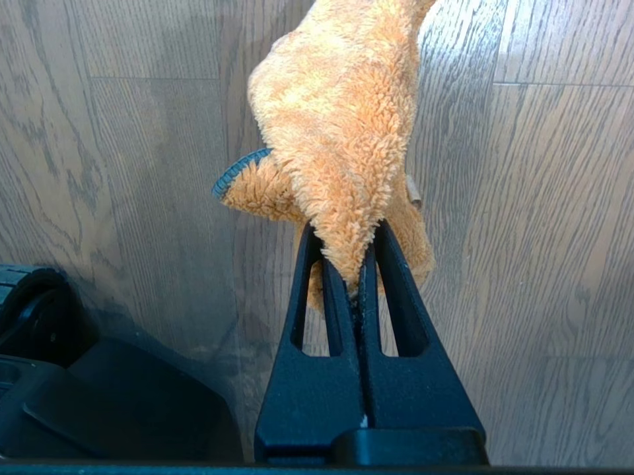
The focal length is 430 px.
I want to know how far point (440, 28) is from the camera. Give it in cm. Tell me briefly. -> The estimated depth of point (440, 28) from the camera is 36.2 centimetres.
I want to know how far the floor at pixel (581, 231) is from the camera. Give it in cm. Tell me briefly. -> The estimated depth of the floor at pixel (581, 231) from the camera is 43.5 centimetres.
I want to know how far point (8, 72) is from the camera. Give it in cm. Tell me briefly. -> The estimated depth of point (8, 72) from the camera is 39.6 centimetres.
I want to know how far point (115, 187) is from the camera. Give it in cm. Tell me briefly. -> The estimated depth of point (115, 187) from the camera is 43.9 centimetres.
I want to know how far point (102, 185) is from the camera. Give it in cm. Tell me briefly. -> The estimated depth of point (102, 185) from the camera is 43.9 centimetres.
I want to know how far point (281, 308) is from the camera. Give it in cm. Tell me briefly. -> The estimated depth of point (281, 308) from the camera is 49.2 centimetres.
At what distance from the camera does point (487, 120) appear, in cm? Tell me briefly. -> Seen from the camera, point (487, 120) lies at a depth of 39.0 centimetres.
how far away is point (187, 322) from the camera in this shot
Give it in cm. Tell me briefly. -> Relative to the camera, point (187, 322) sits at a depth of 50.5 centimetres.
